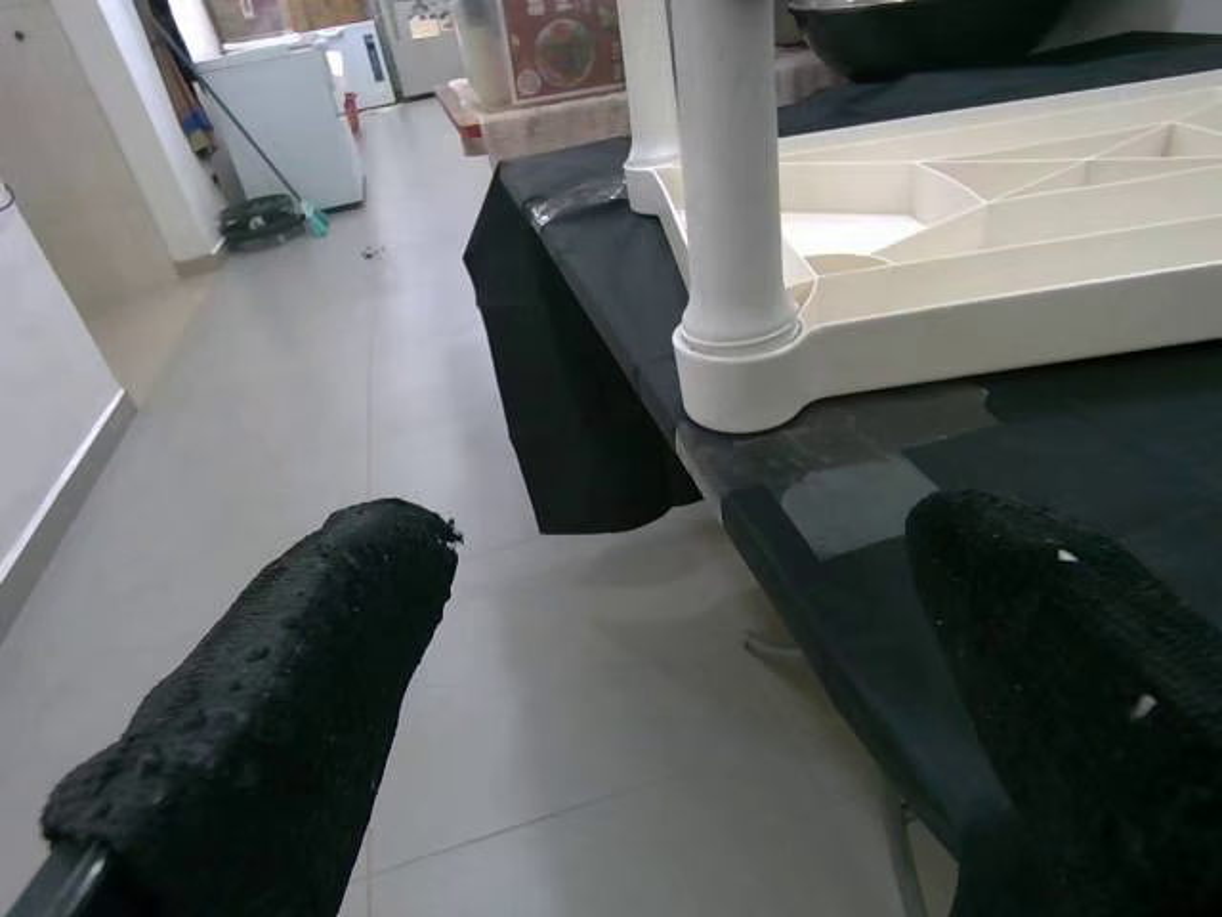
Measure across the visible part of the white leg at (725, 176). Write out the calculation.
True size ≈ 3.0 cm
Opposite edges: (684, 178), (777, 175)
Size in the image = √((777 - 684)² + (178 - 175)²) = 93 px
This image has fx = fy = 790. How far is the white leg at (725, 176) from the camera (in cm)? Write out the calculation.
Depth = focal length × true size / size in the image = 790 × 3.0 / 93 = 25.5 cm
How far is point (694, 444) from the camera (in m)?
0.30
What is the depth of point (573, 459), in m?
0.93
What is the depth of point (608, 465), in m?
0.92
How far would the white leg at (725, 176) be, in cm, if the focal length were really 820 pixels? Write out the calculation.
Depth = focal length × true size / size in the image = 820 × 3.0 / 93 = 26.5 cm
